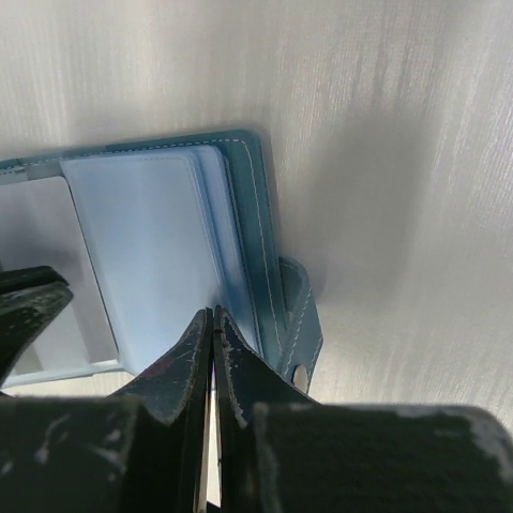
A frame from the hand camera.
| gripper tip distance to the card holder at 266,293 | 2 centimetres. |
